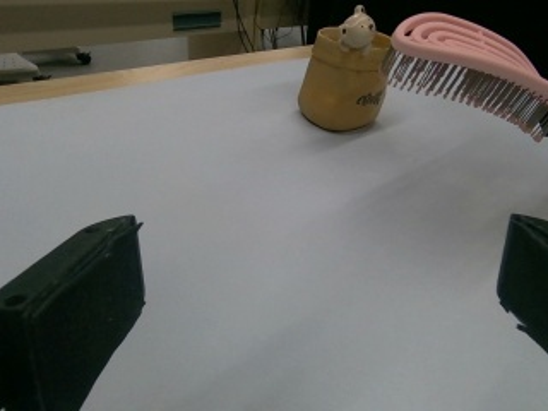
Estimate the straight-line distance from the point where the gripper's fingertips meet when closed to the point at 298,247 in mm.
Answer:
120

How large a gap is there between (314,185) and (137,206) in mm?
127

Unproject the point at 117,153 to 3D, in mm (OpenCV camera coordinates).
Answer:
(-121, -40, 289)

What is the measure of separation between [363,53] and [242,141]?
0.125 meters

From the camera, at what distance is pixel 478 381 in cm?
17.4

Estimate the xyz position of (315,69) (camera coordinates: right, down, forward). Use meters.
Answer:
(0.038, -0.123, 0.335)

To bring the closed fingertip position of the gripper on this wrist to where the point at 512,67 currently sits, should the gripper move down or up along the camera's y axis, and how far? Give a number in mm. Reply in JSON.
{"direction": "up", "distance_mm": 83}

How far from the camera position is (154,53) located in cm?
212.7

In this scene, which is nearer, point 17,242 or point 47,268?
point 47,268

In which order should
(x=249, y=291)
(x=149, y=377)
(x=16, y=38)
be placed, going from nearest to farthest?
(x=149, y=377) → (x=249, y=291) → (x=16, y=38)

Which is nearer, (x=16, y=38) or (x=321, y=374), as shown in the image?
(x=321, y=374)

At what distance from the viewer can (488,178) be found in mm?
319

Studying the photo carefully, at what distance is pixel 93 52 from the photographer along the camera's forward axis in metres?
2.046

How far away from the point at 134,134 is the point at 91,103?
0.070 m

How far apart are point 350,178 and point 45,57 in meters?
2.088

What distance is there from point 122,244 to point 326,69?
288mm

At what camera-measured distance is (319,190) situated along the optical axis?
0.279 metres

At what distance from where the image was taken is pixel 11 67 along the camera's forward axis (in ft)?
5.082

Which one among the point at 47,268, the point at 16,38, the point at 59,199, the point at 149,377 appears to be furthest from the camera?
the point at 16,38

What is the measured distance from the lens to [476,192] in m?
0.301

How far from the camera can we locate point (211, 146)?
0.311 m

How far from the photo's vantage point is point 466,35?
227 millimetres

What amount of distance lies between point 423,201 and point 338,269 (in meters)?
0.108

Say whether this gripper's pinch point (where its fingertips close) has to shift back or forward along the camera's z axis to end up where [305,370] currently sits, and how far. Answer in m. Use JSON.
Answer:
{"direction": "forward", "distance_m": 0.057}

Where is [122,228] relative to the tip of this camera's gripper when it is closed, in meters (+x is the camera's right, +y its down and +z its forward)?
(-0.045, -0.002, -0.031)

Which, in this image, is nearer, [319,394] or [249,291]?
[319,394]

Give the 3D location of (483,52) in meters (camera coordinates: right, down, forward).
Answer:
(0.120, -0.087, 0.208)
